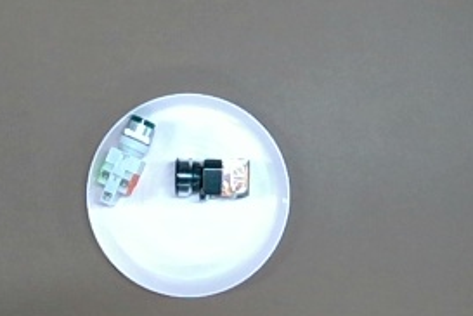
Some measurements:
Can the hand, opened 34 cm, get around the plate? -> yes
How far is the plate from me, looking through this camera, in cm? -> 62.6 cm
